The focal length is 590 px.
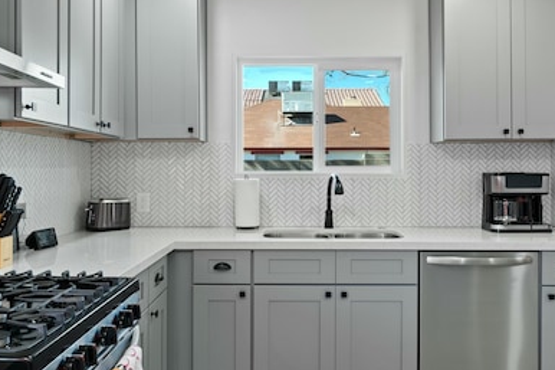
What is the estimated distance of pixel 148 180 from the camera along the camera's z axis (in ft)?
12.2

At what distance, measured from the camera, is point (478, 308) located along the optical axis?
9.83ft

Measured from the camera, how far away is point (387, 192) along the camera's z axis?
371cm

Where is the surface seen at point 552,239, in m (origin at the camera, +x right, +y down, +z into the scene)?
(1.43, 0.28, 3.04)

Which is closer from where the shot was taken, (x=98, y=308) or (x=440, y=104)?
(x=98, y=308)

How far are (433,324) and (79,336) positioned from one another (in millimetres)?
1997

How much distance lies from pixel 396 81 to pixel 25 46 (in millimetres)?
2343

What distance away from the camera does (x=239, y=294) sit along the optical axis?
3.05 meters

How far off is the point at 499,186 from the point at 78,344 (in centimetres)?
260

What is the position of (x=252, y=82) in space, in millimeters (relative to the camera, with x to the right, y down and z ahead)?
(-159, -654, 3801)

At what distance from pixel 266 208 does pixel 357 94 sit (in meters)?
0.93

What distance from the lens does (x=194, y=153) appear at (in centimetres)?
373

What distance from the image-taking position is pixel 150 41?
338 centimetres

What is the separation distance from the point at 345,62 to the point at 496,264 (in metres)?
1.57

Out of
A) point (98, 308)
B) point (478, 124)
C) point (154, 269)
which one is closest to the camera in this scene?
point (98, 308)

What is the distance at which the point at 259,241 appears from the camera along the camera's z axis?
306 centimetres

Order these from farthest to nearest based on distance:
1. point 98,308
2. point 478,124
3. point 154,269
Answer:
point 478,124 → point 154,269 → point 98,308

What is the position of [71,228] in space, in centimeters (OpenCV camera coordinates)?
(-117, 24, 342)

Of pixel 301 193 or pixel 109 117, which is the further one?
pixel 301 193

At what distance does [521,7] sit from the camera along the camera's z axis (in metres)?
3.32

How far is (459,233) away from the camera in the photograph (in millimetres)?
3316

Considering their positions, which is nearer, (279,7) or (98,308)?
(98,308)

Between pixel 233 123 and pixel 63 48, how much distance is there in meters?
1.43
